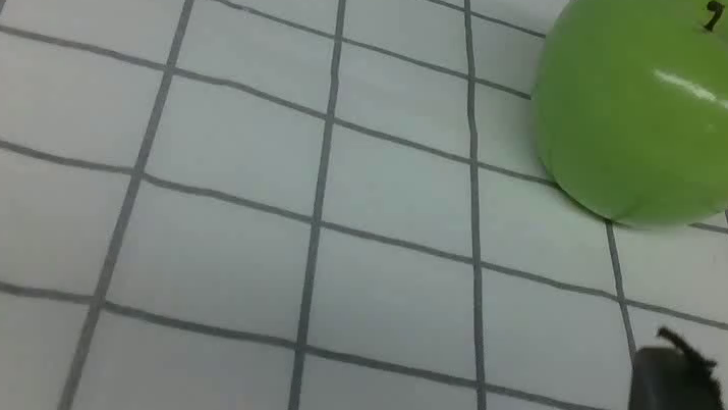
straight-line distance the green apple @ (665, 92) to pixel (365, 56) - 10 cm
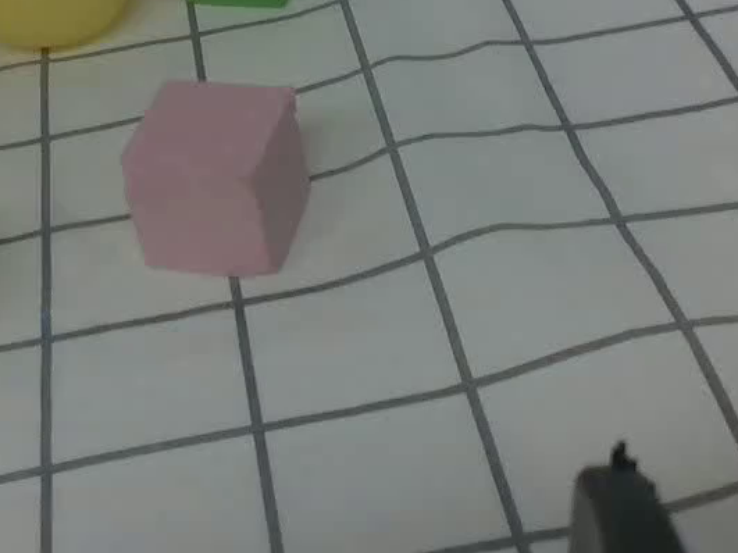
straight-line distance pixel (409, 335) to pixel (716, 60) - 13 cm
